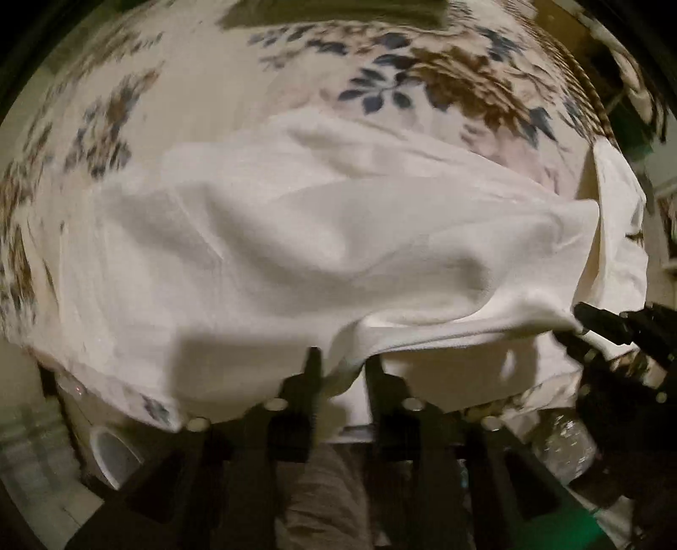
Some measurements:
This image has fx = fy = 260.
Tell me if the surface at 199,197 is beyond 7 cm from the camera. Yes
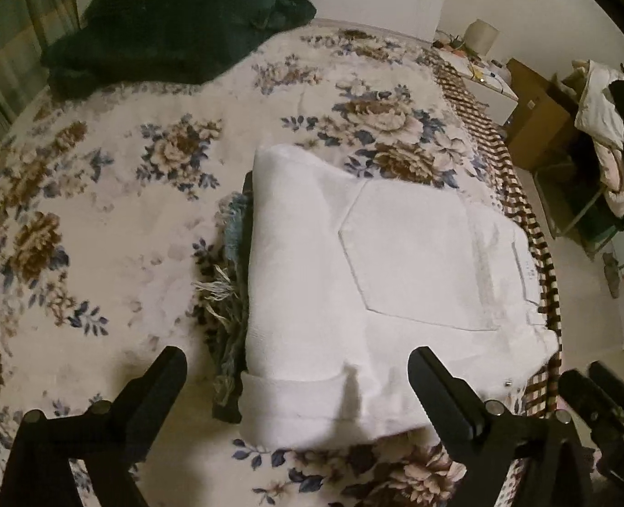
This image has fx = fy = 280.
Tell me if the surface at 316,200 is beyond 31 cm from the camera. No
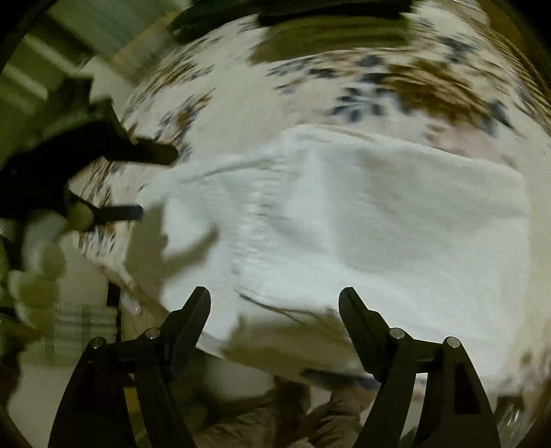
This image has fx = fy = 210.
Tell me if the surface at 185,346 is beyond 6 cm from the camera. Yes
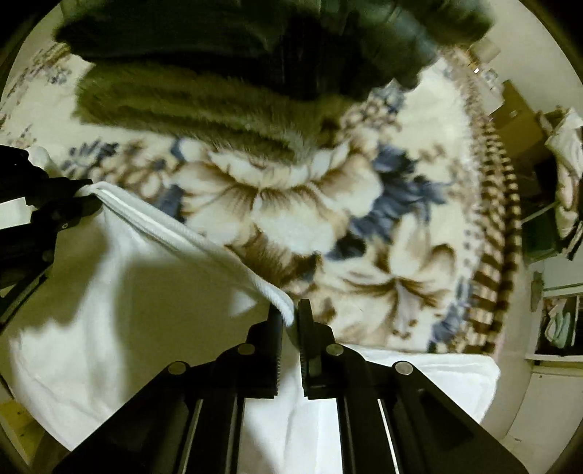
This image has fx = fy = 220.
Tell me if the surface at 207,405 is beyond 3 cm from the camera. Yes
